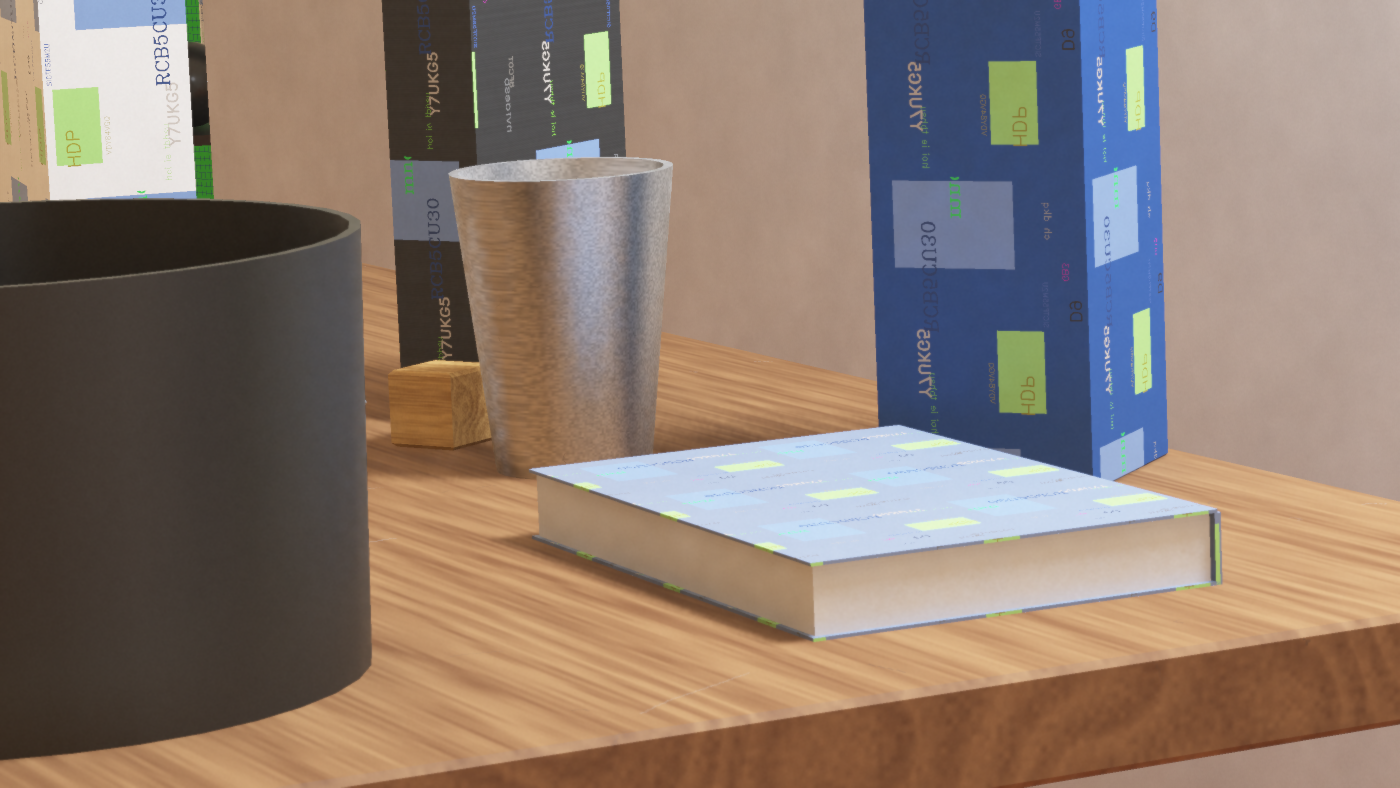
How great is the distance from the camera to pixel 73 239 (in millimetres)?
1265

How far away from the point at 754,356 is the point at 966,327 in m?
0.32

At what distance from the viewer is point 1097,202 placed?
54.66 inches

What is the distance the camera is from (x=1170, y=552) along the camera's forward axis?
48.69 inches

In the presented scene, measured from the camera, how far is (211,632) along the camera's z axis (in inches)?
43.69

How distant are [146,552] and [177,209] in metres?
0.18

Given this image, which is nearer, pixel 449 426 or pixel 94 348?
pixel 94 348

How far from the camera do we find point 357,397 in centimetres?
116.3

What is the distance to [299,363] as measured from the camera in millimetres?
1126

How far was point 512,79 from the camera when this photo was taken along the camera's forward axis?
1571 mm

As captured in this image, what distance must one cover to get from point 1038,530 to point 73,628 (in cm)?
27.5

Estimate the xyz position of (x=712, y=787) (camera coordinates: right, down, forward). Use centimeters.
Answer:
(0.3, 9.6, 110.4)

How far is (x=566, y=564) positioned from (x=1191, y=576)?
0.615ft

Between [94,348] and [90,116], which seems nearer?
[94,348]

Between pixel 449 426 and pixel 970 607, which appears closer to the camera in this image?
pixel 970 607

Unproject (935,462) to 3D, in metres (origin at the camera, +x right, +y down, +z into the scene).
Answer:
(0.069, 0.020, 1.333)

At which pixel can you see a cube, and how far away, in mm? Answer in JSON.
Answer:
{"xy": [438, 406], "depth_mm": 1521}

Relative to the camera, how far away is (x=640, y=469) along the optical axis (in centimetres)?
134.2
